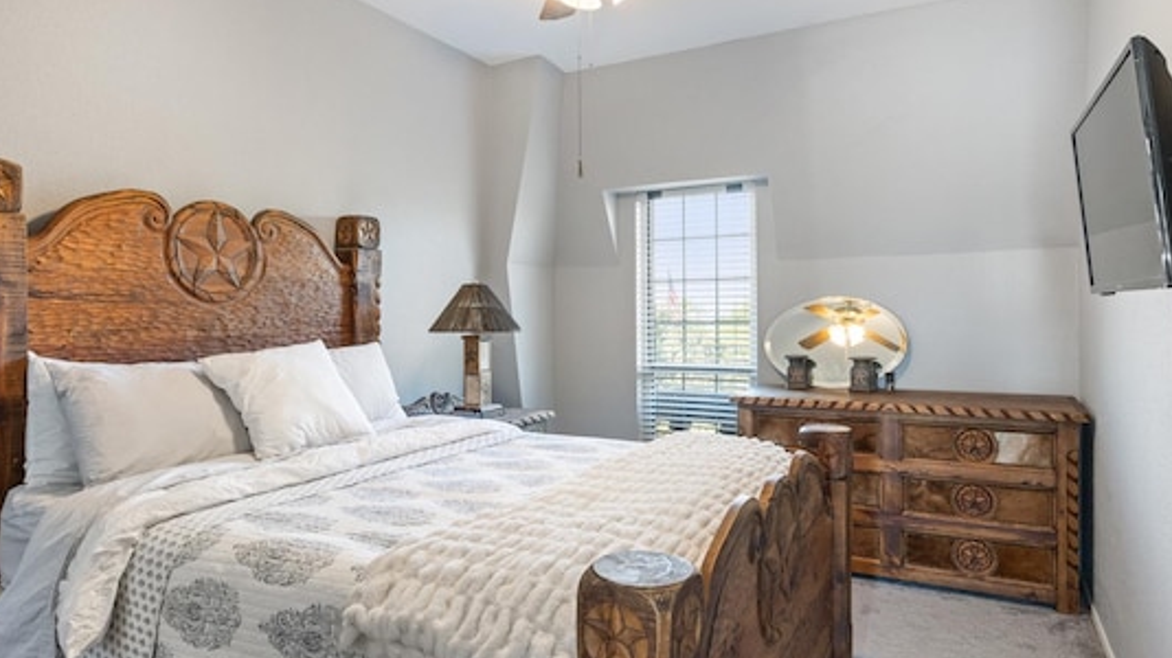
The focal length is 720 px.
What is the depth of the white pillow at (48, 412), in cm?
203.1
